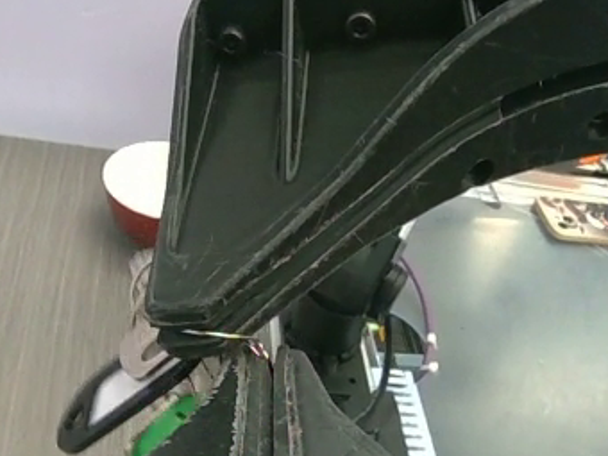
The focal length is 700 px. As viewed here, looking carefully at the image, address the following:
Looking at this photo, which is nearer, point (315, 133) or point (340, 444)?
point (340, 444)

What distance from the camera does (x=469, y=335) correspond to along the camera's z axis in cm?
67.9

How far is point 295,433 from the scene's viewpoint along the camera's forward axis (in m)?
0.091

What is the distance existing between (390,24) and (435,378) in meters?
0.508

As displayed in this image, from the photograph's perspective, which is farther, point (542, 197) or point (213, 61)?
point (542, 197)

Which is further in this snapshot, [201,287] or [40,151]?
[40,151]

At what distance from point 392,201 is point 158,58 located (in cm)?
66.0

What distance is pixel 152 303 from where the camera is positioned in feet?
0.400

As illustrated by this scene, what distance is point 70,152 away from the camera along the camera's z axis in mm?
745

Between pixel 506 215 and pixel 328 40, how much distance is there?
740 mm

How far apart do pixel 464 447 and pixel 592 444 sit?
12.9cm

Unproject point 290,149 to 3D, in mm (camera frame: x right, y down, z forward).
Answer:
(-3, -15, 140)

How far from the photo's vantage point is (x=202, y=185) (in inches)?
5.47

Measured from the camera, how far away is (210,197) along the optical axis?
13.6 cm

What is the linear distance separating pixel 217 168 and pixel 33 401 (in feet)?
1.415

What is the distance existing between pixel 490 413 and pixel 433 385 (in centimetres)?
5.5

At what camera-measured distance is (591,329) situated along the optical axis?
28.80 inches

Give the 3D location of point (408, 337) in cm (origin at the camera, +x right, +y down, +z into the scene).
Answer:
(9.7, 10.2, 65.4)

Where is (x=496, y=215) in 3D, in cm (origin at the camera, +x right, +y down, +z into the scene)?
(23.2, -1.4, 85.6)

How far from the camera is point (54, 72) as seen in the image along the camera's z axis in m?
0.750

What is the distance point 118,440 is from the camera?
499 millimetres

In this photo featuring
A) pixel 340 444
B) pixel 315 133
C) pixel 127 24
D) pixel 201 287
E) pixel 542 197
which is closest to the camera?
pixel 340 444

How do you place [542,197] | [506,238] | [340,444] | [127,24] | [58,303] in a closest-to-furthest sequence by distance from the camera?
[340,444] → [58,303] → [127,24] → [506,238] → [542,197]
